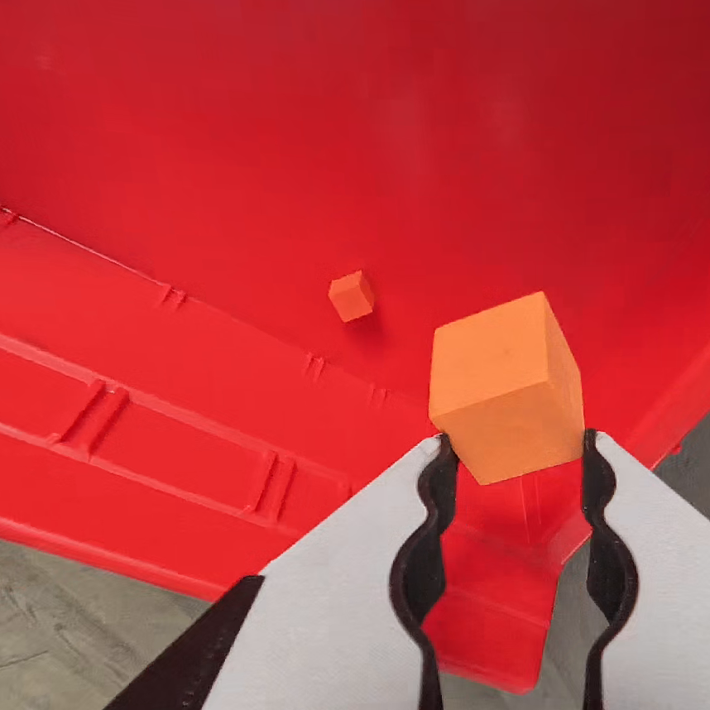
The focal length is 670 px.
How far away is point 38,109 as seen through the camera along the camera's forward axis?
0.22 m

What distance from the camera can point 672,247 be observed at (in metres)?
0.21

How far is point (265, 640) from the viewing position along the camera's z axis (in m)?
0.08

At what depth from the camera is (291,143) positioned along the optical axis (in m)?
0.22

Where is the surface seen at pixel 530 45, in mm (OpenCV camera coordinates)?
(49, -81, 195)

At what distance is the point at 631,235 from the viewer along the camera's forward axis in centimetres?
21.2

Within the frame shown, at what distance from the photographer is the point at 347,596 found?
0.09 metres

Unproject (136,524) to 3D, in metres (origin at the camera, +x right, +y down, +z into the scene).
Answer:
(-0.050, 0.042, 0.170)

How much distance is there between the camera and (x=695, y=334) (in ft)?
0.60

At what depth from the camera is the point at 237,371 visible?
8.85 inches

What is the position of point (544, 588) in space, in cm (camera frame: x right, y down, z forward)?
(6.2, 7.8, 20.7)

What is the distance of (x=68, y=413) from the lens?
0.19m
